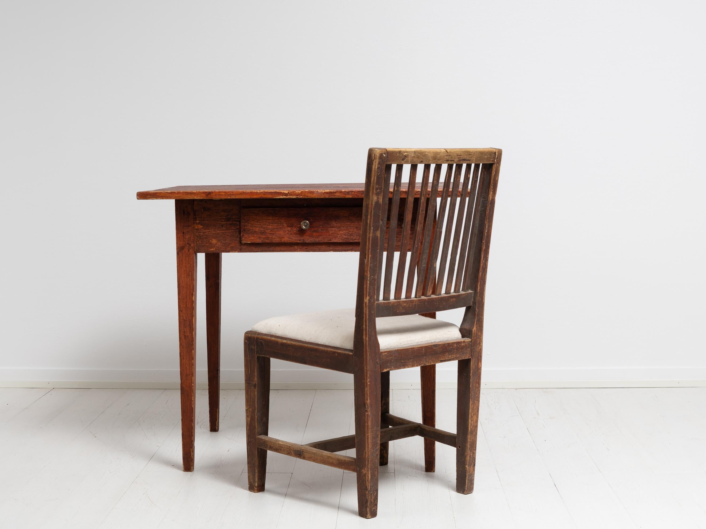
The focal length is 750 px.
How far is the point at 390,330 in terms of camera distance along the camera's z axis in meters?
1.86

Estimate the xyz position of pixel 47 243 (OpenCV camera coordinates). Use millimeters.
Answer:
(-1298, -89, 3223)

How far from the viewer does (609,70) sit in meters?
3.09

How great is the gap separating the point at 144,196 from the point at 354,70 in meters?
1.35

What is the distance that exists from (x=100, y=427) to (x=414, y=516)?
1.31 metres

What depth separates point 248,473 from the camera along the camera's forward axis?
2.09 m

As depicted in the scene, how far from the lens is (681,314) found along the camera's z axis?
319cm

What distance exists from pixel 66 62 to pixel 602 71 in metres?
2.23

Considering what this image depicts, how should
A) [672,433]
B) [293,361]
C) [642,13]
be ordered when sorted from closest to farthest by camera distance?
[293,361] < [672,433] < [642,13]

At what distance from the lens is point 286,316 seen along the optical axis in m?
2.04

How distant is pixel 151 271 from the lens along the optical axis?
3.20 meters

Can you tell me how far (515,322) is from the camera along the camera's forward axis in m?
3.19

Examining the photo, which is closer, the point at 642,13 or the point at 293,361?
the point at 293,361

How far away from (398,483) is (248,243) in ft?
2.61

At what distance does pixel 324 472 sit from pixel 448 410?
31.3 inches

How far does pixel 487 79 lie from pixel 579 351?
121 centimetres

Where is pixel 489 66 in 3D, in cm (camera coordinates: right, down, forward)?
(56, -82, 309)

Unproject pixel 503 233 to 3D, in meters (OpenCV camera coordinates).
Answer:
(0.63, -0.13, 3.14)

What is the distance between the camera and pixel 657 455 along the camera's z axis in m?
2.34

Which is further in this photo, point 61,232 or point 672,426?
point 61,232

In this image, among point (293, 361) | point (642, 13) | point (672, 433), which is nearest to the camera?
point (293, 361)

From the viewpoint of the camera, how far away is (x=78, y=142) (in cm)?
317

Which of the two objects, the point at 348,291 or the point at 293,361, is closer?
the point at 293,361
